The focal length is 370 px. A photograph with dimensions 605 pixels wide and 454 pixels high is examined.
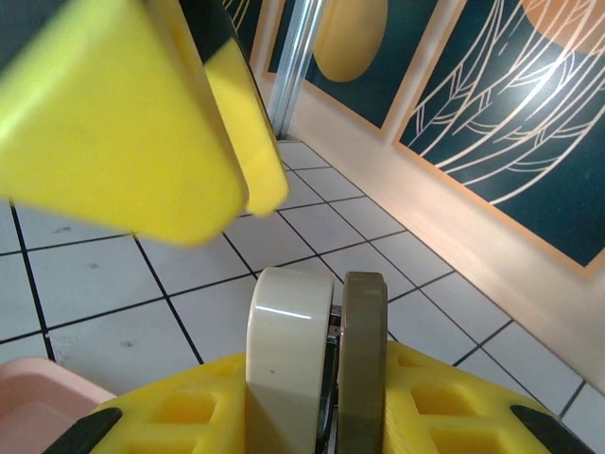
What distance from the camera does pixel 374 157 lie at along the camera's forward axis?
0.644 meters

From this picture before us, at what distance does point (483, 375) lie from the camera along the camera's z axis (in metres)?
0.406

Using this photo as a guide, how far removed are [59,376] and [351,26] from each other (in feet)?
2.122

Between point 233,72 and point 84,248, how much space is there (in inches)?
12.85

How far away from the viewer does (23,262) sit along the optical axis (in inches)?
13.54

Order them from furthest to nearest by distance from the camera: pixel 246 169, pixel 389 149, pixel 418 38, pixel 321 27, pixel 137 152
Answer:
pixel 321 27, pixel 389 149, pixel 418 38, pixel 246 169, pixel 137 152

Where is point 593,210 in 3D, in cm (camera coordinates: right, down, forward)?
(33.4, -2.4, 42.4)

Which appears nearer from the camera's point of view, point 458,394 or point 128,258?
point 458,394

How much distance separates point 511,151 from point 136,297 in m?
0.476

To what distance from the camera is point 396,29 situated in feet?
1.891

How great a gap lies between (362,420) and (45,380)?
260 millimetres

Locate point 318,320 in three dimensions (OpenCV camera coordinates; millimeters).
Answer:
(3, 17, 71)

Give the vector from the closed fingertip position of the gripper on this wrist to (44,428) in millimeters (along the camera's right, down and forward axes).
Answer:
(-173, 97, 152)

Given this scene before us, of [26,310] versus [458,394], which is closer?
[458,394]

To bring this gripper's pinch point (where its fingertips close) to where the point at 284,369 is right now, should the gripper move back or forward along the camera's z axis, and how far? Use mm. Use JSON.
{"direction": "back", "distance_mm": 22}

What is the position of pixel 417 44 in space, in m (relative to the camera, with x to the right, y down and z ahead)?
(0.172, -0.278, 0.555)

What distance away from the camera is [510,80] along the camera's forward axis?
1.533 feet

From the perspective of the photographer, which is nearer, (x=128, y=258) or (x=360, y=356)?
(x=360, y=356)

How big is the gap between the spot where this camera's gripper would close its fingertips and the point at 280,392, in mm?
22

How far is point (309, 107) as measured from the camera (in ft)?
2.442

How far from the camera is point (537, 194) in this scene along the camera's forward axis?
46.4cm

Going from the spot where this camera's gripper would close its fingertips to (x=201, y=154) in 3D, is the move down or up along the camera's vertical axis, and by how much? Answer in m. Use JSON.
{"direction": "up", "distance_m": 0.046}

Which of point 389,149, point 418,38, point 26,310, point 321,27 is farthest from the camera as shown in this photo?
point 321,27

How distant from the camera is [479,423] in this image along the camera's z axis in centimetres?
5.7

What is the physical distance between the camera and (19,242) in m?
0.360

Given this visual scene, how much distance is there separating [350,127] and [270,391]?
647 mm

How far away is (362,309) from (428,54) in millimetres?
574
